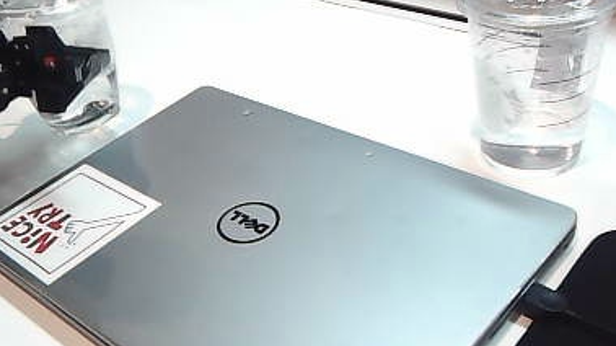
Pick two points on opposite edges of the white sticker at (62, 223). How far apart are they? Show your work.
Physical size ≈ 8.9 cm
Edge pixels: (11, 258), (121, 183)
Size in pixels = √((121 − 11)² + (258 − 183)²) = 133 px
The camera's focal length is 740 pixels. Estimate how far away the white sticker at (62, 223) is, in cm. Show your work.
Depth = focal length × physical size ÷ size in pixels = 740 × 8.9 ÷ 133 = 49.5 cm
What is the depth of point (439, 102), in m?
0.59
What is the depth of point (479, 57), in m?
0.47
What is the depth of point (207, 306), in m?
0.41
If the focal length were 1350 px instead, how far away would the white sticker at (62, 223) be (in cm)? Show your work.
Depth = focal length × physical size ÷ size in pixels = 1350 × 8.9 ÷ 133 = 90.3 cm
